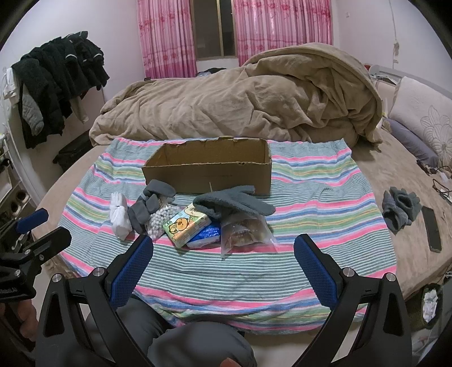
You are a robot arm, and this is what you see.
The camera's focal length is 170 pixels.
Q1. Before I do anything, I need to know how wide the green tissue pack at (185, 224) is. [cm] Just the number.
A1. 6

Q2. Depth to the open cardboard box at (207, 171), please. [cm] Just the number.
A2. 31

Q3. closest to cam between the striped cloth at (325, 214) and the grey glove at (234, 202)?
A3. grey glove

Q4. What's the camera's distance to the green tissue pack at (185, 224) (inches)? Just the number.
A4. 10

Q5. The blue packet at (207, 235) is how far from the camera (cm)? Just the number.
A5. 25

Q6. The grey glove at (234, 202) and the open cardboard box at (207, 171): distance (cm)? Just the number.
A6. 9

